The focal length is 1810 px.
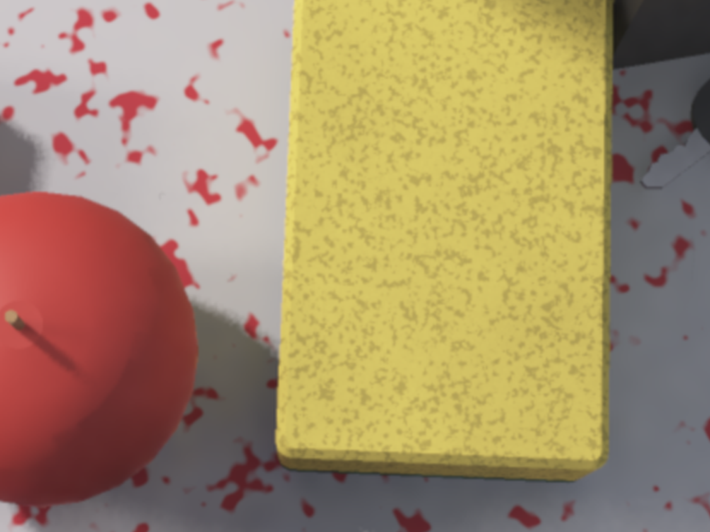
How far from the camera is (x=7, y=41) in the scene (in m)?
0.451

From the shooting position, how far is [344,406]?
397 millimetres

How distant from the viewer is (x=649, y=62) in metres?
0.453

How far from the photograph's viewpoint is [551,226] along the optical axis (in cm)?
40.7

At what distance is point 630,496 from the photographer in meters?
0.433

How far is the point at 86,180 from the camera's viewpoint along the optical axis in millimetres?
445
